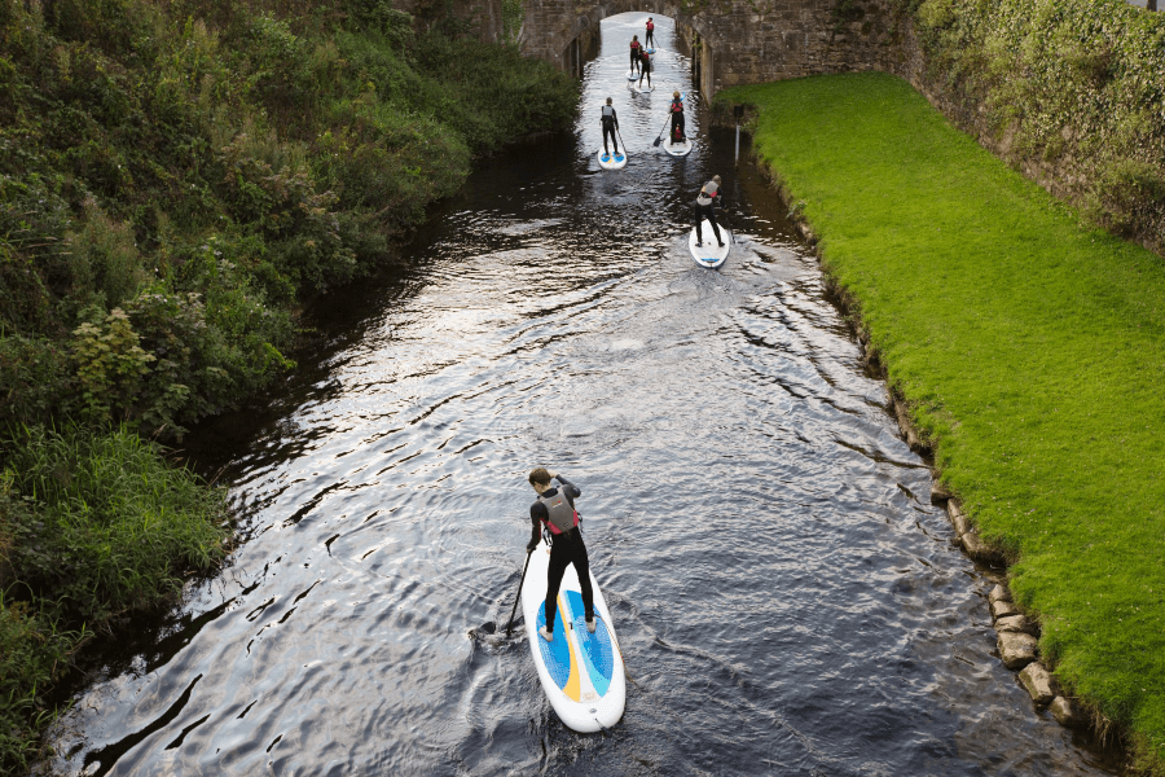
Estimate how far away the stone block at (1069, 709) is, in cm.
794.5
